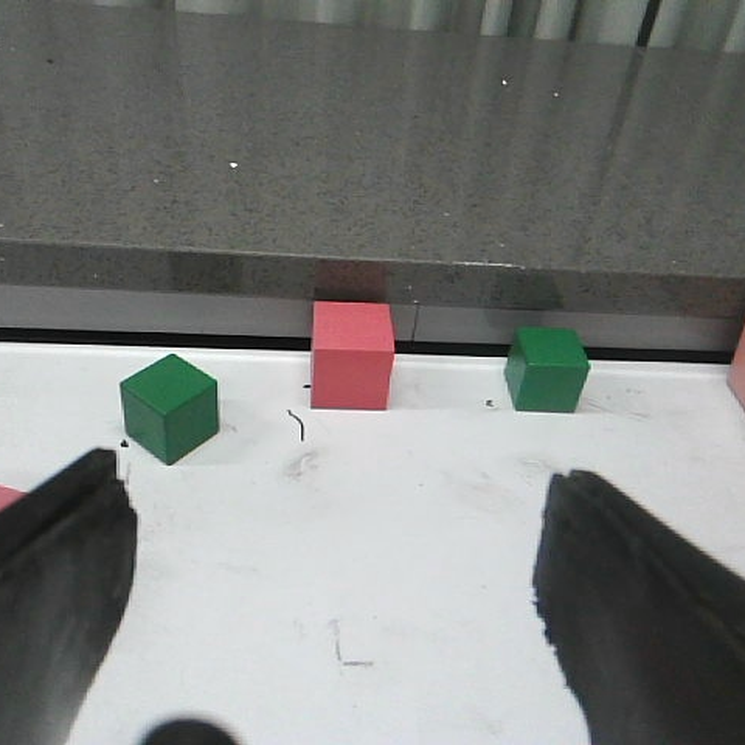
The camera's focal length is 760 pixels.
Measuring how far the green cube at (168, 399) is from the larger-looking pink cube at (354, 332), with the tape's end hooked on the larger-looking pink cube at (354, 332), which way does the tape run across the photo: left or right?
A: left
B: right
A
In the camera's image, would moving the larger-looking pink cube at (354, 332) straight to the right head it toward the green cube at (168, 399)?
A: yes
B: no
B
